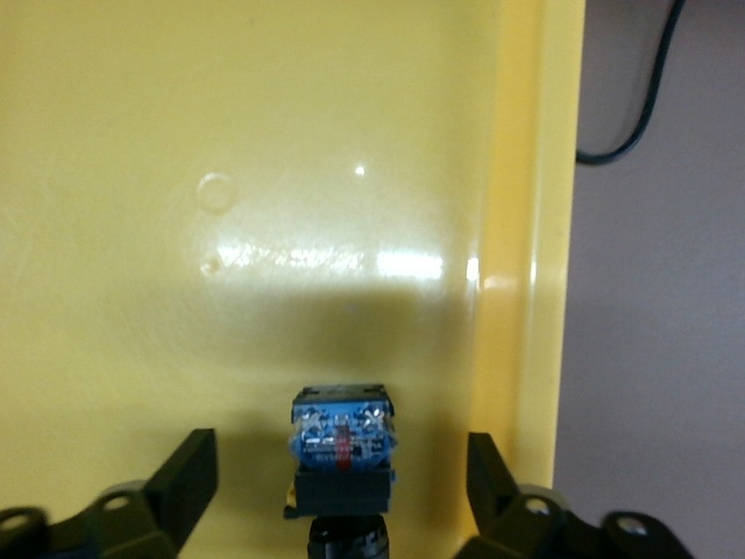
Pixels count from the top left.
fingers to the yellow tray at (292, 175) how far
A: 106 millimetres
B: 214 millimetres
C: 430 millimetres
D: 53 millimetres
A
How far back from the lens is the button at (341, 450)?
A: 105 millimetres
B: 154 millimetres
B
